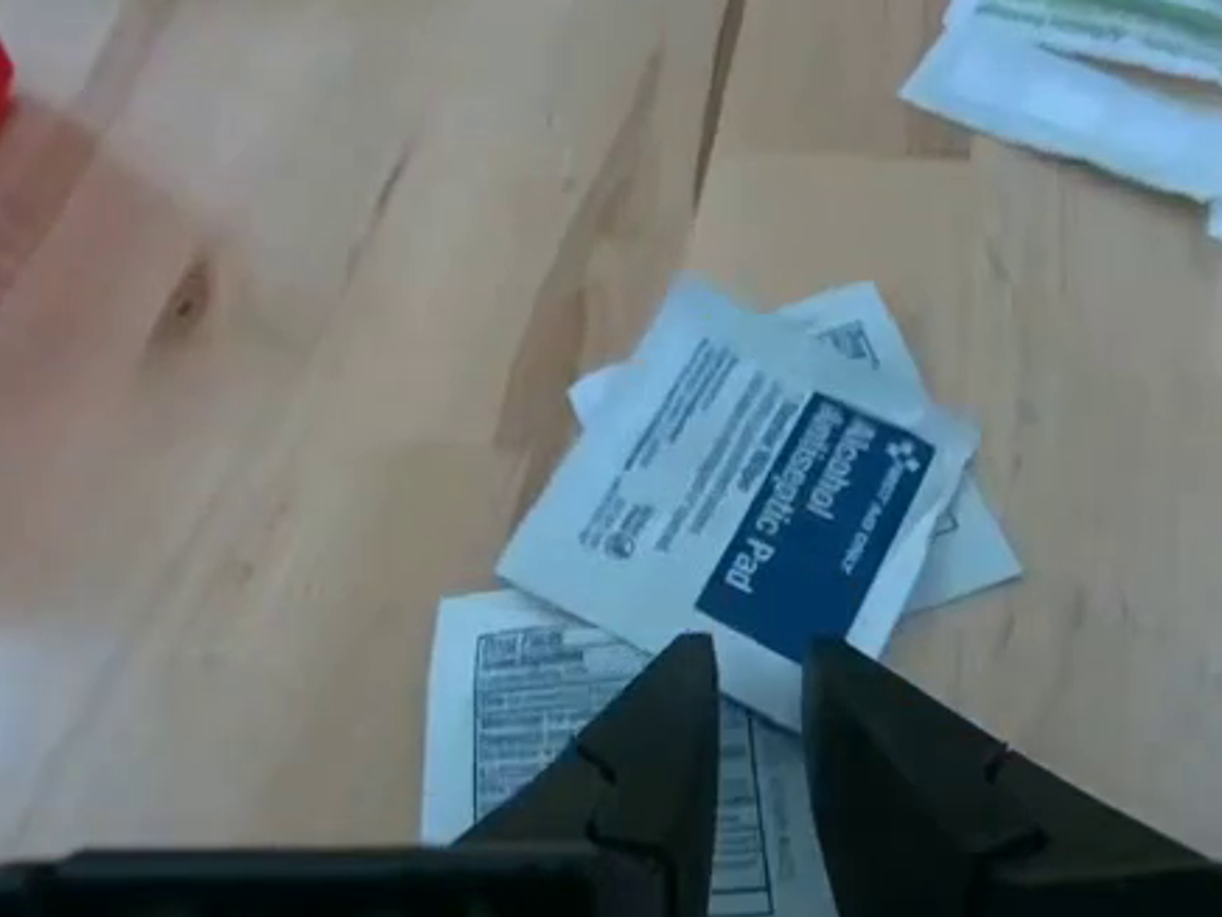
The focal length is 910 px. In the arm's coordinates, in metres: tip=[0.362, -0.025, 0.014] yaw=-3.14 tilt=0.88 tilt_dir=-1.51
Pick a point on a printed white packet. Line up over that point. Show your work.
Printed white packet: pixel (744, 500)
Going straight down, the gripper lands at: (758, 684)
Offset right in the image ≈ -0.001 m
Offset up in the image ≈ 0.025 m
Image right, in the arm's axes = (cos(yaw), sin(yaw)) = (cos(-3.14), sin(-3.14)) = (-1.000, -0.002)
Image up, in the arm's axes = (-sin(yaw), cos(yaw)) = (0.002, -1.000)
Move = offset right × image right + offset up × image up = -0.001 × (-1.000, -0.002) + 0.025 × (0.002, -1.000) = (0.001, -0.025) m
Target = tip + move = (0.362, -0.025) + (0.001, -0.025) = (0.363, -0.050) m
Length of the move = √(0.001² + (-0.025)²) = 0.025 m
Already lined up (within 0.02 m)? 0.025 ≥ 0.02, so no
